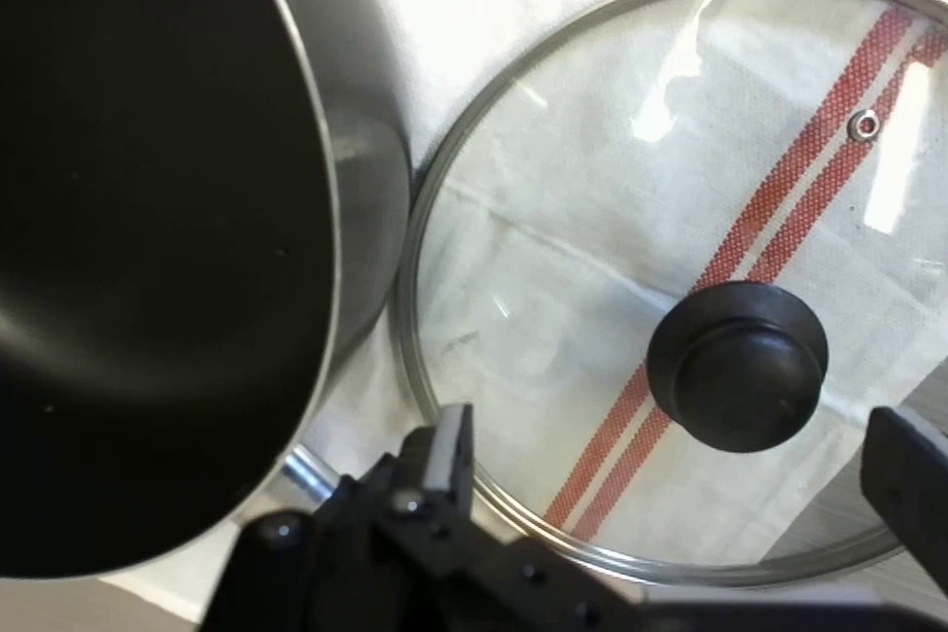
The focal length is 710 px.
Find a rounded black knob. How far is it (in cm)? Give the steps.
Position in the image: (739, 343)
Edges: (651, 342), (821, 387)
Size in the image = sqrt((821 - 651)**2 + (387 - 342)**2) = 176 px
Real size ~ 5.6 cm
Depth = focal length * real size / size in the image = 710 * 5.6 / 176 = 22.6 cm
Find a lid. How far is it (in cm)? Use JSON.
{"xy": [756, 217], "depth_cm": 25.6}
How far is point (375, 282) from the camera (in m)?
0.21
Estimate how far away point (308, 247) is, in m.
0.28
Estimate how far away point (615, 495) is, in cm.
31.4
